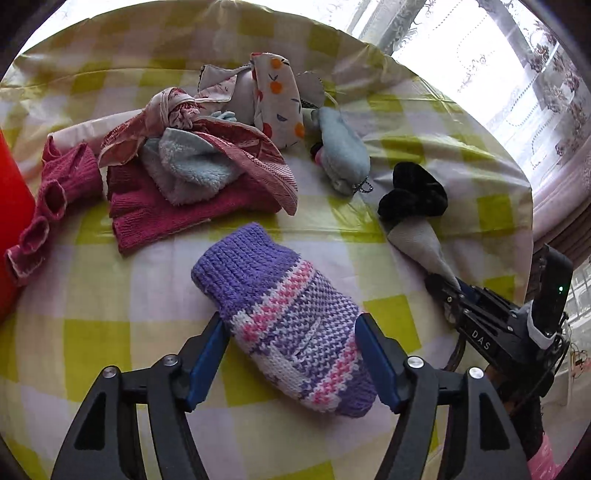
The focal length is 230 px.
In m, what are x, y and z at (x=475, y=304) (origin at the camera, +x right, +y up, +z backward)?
(0.185, -0.050, -0.169)

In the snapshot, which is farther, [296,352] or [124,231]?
[124,231]

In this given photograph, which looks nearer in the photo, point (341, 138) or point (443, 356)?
point (443, 356)

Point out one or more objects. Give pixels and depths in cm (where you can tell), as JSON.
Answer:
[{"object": "light blue pouch", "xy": [344, 159], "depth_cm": 20.8}, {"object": "yellow-checked tablecloth", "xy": [92, 340]}, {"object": "red box", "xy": [11, 207]}, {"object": "pale blue fleecy cloth", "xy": [192, 170], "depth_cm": 13.7}, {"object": "orange-print cloth", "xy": [277, 100], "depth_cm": 20.1}, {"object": "red-patterned cloth", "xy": [236, 151], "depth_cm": 15.3}]

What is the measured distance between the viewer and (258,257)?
117 millimetres

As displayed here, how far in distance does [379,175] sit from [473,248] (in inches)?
6.39

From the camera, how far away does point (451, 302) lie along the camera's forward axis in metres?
0.18

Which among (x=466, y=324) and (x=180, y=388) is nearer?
(x=180, y=388)

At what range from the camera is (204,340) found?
0.284 feet

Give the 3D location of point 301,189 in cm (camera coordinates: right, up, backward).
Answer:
(1.0, 6.3, -21.6)

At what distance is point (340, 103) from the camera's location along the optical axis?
285 millimetres

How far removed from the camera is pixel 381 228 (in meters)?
0.23

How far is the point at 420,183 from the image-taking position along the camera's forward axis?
8.57 inches

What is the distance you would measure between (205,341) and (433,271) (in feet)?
0.72

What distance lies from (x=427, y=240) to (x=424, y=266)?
0.03 meters

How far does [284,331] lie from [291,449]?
8.4cm

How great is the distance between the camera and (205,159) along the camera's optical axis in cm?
14.5

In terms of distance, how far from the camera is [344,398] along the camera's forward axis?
9.4cm
